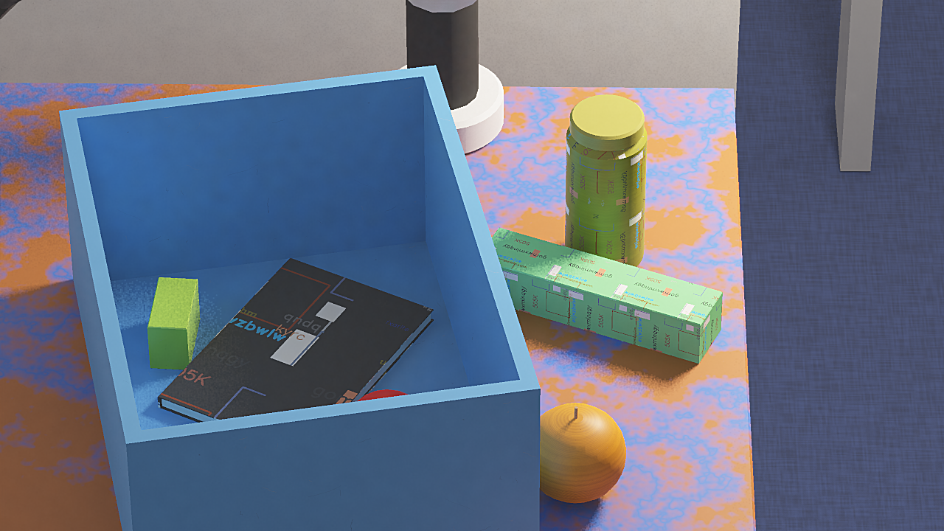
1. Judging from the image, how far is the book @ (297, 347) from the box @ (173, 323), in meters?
0.10 m
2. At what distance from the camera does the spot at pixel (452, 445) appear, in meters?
2.99 m
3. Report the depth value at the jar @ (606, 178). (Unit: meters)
3.27 m
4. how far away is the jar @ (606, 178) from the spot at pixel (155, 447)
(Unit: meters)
0.51 m
